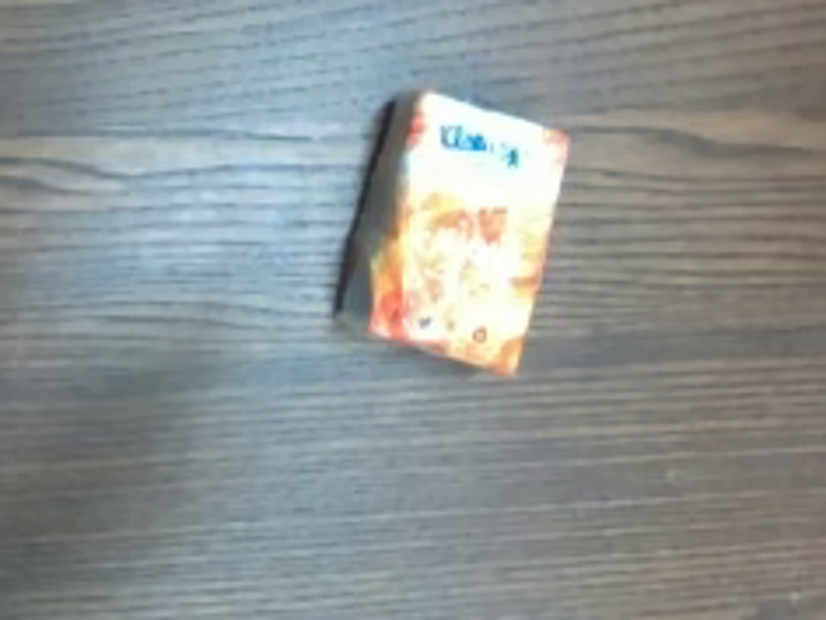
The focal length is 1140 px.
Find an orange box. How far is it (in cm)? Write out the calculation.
Location: (463, 190)
Edges: (422, 347), (490, 115)
Apparent size = √((490 − 422)² + (347 − 115)²) = 242 px
Real size ≈ 7.2 cm
Depth = focal length × real size ÷ apparent size = 1140 × 7.2 ÷ 242 = 33.9 cm
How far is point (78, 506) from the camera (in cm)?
34.1
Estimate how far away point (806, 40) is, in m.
0.39
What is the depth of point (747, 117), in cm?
38.1
